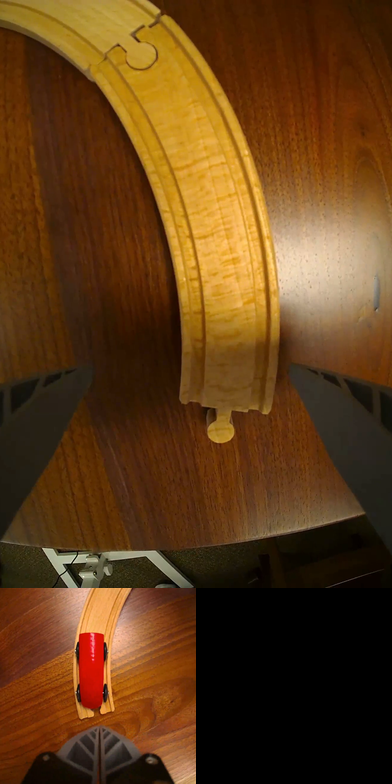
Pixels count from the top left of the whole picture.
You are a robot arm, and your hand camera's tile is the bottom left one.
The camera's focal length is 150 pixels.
A grasp on the train at (91, 671) requires a jaw opening of about 24 millimetres.
The estimated depth of the track at (101, 607) from the camera is 157 millimetres.
Lengthwise, the train at (91, 671) comes in at around 75 millimetres.
